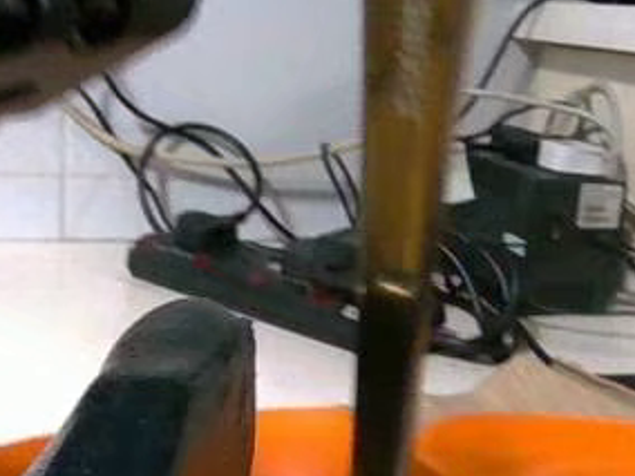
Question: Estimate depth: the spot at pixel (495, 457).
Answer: 426 mm.

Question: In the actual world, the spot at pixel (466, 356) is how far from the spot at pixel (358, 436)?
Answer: 506 mm.

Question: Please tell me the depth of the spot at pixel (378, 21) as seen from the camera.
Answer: 69 mm.

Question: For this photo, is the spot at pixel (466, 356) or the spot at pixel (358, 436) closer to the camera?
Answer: The spot at pixel (358, 436).

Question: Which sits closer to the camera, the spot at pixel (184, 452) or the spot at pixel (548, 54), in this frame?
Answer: The spot at pixel (184, 452).

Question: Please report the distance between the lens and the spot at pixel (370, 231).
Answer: 76 mm.

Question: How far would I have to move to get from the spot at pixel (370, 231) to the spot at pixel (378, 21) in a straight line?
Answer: 18 mm.

